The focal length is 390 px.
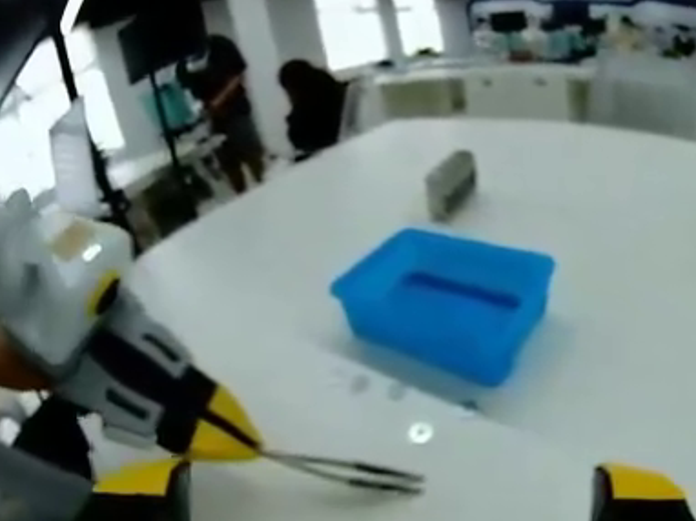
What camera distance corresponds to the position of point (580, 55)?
372.9cm

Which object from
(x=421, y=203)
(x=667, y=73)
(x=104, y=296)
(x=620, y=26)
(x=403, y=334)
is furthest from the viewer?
(x=620, y=26)

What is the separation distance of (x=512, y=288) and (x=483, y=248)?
0.156ft

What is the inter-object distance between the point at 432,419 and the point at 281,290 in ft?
0.871

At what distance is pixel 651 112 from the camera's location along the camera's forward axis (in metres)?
1.092

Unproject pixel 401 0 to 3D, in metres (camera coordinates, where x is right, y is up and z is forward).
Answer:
(0.720, 4.046, 4.975)

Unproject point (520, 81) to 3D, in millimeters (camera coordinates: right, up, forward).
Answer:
(1120, 1226, 2207)

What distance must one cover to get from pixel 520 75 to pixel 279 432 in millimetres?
2639

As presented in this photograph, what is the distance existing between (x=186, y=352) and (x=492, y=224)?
0.409m

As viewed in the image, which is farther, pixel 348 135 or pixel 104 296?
pixel 348 135

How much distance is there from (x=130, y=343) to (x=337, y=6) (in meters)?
5.521

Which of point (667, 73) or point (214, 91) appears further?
point (214, 91)

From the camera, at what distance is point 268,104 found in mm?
3975

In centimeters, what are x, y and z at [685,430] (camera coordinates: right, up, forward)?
(23.7, -12.0, 17.4)

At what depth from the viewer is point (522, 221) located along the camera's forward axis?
0.480 metres

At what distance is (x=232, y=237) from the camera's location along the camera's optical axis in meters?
0.665

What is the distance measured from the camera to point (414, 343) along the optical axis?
1.020ft

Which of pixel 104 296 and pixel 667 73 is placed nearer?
pixel 104 296

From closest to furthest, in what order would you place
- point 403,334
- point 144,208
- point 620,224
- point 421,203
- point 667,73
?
point 403,334 → point 620,224 → point 421,203 → point 667,73 → point 144,208

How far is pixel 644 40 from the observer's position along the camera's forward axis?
3.161 m

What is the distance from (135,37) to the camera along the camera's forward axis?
4.691ft

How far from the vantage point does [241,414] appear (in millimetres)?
229

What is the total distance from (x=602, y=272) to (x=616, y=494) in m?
0.354
